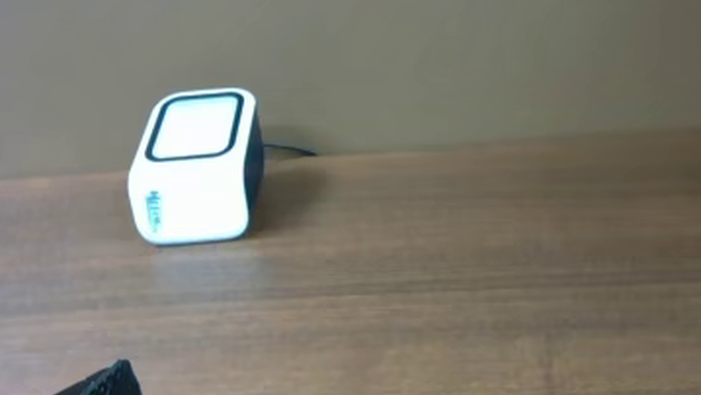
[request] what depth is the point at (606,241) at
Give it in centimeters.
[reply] approximately 45 centimeters
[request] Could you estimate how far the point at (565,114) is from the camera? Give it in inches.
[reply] approximately 24 inches
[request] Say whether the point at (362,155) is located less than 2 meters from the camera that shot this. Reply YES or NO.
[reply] YES
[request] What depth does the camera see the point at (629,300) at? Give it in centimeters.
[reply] approximately 39 centimeters
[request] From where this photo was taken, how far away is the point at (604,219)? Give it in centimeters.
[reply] approximately 48 centimeters
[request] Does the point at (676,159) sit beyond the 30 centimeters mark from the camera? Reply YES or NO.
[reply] YES
